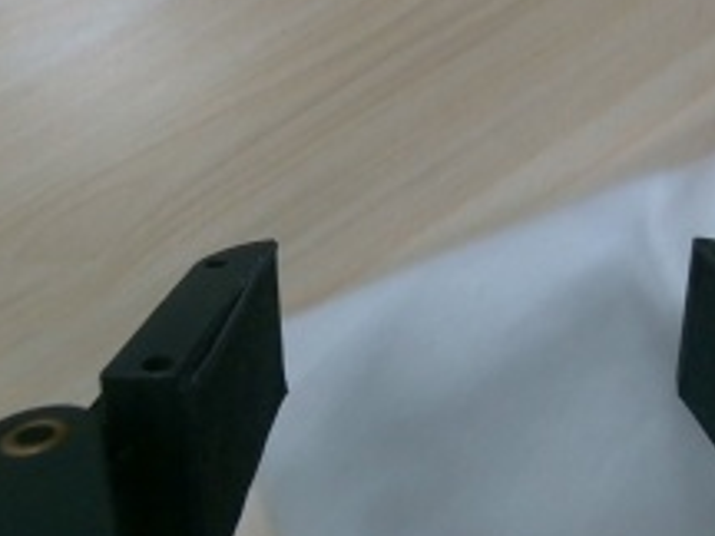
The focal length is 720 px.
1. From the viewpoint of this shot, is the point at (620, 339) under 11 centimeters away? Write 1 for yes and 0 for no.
0
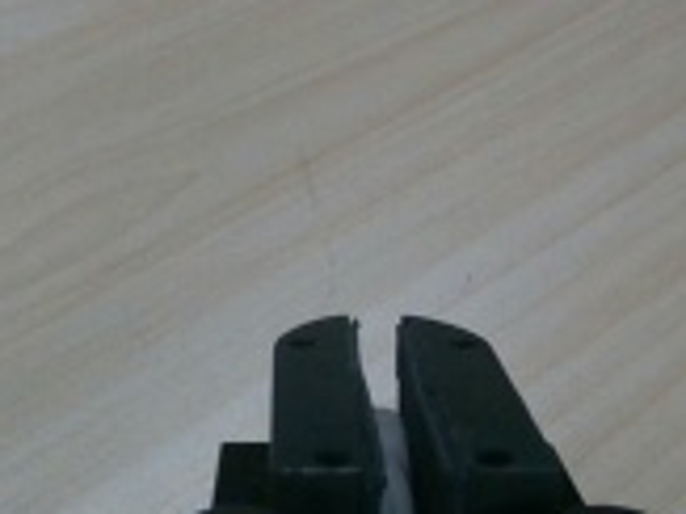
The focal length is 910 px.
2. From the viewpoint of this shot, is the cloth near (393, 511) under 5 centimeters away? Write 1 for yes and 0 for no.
0
